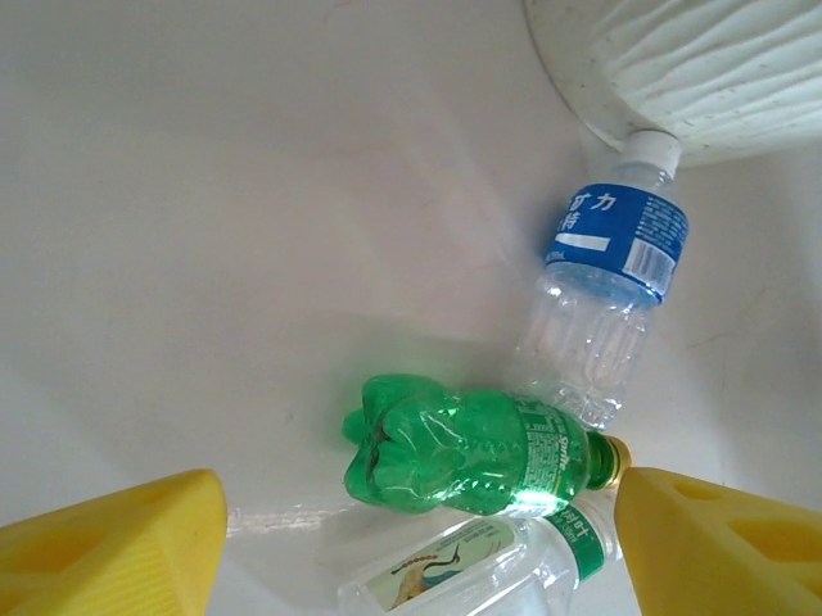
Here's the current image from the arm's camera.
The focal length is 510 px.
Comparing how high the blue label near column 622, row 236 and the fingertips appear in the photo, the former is higher.
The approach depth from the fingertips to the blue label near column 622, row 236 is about 16.7 centimeters.
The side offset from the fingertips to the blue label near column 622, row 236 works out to 9.9 centimeters to the right.
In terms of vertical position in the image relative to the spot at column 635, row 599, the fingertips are further up.
